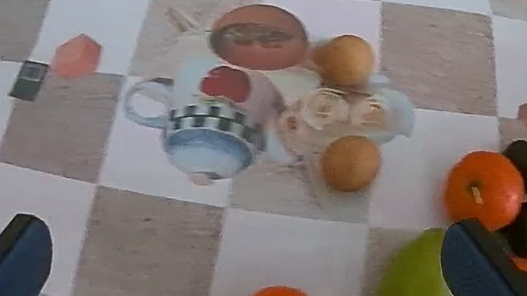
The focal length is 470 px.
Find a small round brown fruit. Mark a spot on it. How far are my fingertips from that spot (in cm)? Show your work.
Where the fingertips would meet: pixel (241, 202), depth ≈ 13.1 cm
Small round brown fruit: pixel (351, 157), depth ≈ 19.6 cm
Ahead = object depth − fingertip depth = 19.6 − 13.1 = 6.5 cm
Right of the fingertips ≈ 4.6 cm
Down from the fingertips ≈ -0.2 cm
Distance = √(ahead² + right² + down²) = √(6.5² + 4.6² + (-0.2)²) = 8.0 cm
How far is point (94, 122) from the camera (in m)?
0.237
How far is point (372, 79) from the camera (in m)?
0.234
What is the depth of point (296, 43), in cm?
24.7
